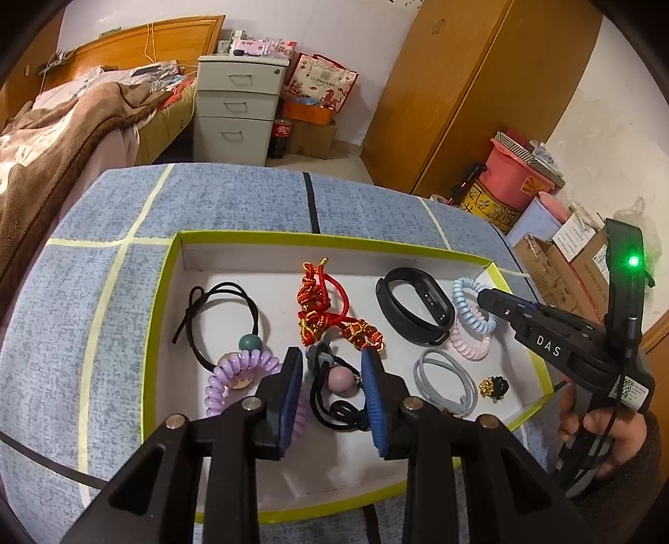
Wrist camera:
Measured in 3D, the distance from the green bead at [250, 342] to the pink coil at [467, 349] is 15.7 cm.
The camera's distance to the pink coil at [467, 349] comes out to 17.6 cm.
A string stretched from point [134, 346] to the purple coil at [234, 368] would measure 6.7 cm.
The 3D distance between point [352, 278] and the pink bead at [341, 379] comes to 8.4 cm.
